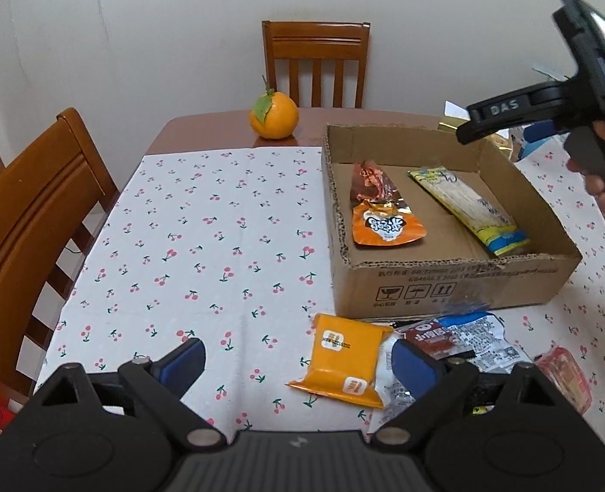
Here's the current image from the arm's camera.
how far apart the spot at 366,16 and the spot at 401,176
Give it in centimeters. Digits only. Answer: 94.9
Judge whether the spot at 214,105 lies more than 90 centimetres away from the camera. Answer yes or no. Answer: yes
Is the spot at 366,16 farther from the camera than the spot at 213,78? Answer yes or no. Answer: no
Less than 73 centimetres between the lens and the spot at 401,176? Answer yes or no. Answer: yes
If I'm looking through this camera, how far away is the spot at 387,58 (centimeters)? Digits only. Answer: 108.8
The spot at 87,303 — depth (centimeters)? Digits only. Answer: 28.1
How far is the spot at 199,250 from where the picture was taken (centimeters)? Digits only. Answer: 33.8
